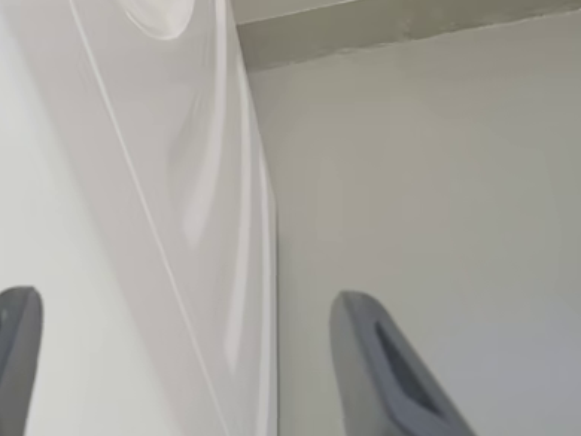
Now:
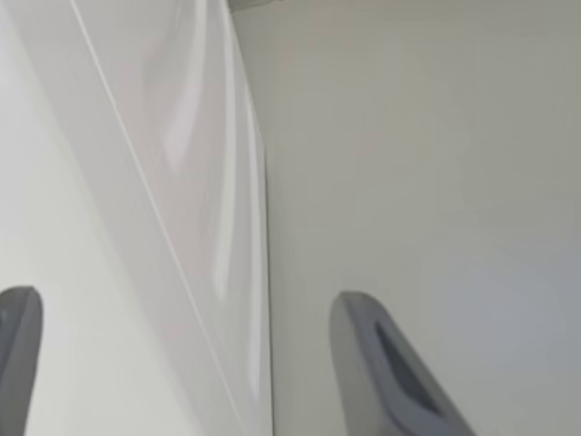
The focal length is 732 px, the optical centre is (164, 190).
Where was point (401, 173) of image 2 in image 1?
[410, 241]
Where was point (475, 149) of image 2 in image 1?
[484, 221]
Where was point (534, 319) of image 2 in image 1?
[538, 395]
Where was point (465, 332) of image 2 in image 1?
[470, 406]
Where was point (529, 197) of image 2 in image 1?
[536, 271]
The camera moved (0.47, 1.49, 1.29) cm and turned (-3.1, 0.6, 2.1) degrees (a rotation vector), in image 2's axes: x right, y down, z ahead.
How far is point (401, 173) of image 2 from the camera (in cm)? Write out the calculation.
Match in image 1: (410, 241)
Lens distortion: small
With the camera's turn undone = (410, 241) rotated by (3.1, -0.6, -2.1) degrees = (402, 192)
Disparity in y = 192 - 173 = 19 px
Pixels from centre = 192 - 190 = 2 px
Depth = (focal length · move down - pixels from centre · move ahead) / disparity = (732 · 1.49 - 2 · 1.29) / 19 = (1090.68 - 2.58) / 19 = 1088.1 / 19 = 57.3 cm
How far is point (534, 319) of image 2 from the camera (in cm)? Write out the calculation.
Match in image 1: (538, 395)
Lens distortion: small
With the camera's turn undone = (538, 395) rotated by (3.1, -0.6, -2.1) degrees = (530, 339)
Disparity in y = 339 - 319 = 20 px
Pixels from centre = 339 - 190 = 149 px
Depth = (focal length · move down - pixels from centre · move ahead) / disparity = (732 · 1.49 - 149 · 1.29) / 20 = (1090.68 - 192.21) / 20 = 898.47 / 20 = 44.9 cm
